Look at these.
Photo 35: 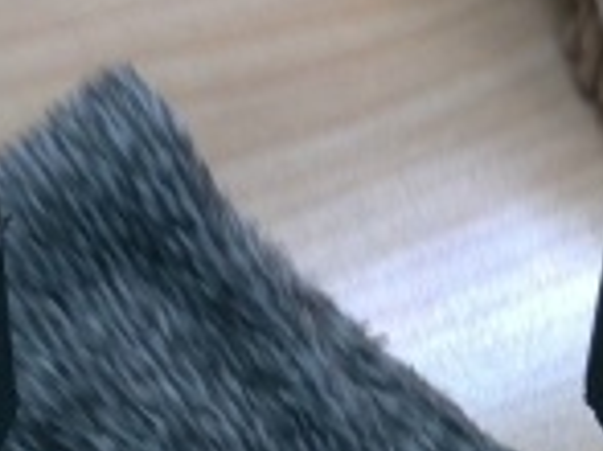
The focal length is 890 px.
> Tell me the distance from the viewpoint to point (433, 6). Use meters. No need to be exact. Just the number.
0.19
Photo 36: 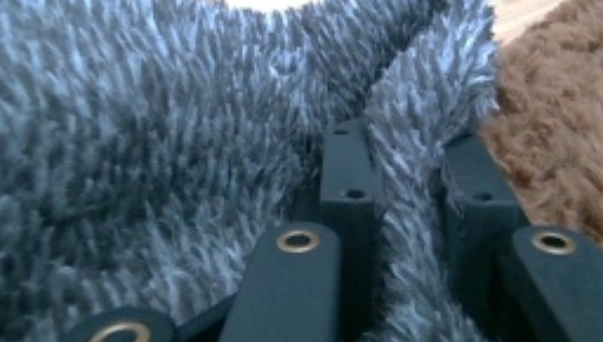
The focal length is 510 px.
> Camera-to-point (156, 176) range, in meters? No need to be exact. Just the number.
0.10
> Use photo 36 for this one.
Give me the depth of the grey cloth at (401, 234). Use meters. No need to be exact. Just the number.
0.09
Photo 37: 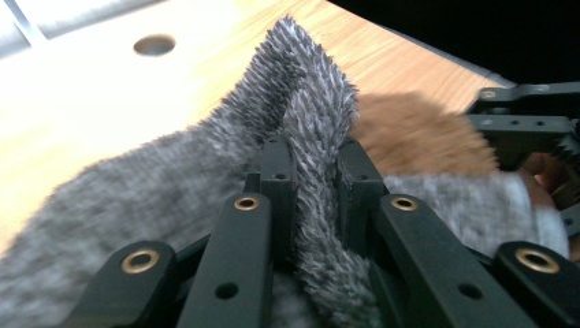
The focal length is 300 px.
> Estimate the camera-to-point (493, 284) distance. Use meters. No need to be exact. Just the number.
0.05
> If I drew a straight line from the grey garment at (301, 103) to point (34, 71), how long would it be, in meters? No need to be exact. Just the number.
0.36
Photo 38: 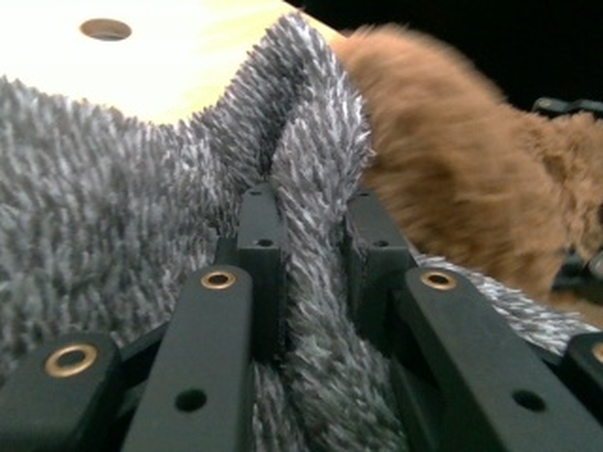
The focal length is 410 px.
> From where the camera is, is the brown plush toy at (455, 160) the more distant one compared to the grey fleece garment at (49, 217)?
Yep.
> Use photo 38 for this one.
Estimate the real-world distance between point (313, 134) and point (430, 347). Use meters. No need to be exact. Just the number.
0.06
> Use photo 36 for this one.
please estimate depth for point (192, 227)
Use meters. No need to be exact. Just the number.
0.11
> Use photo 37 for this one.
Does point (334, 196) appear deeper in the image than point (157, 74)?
Nope.
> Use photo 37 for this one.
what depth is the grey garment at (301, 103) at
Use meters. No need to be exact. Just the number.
0.11
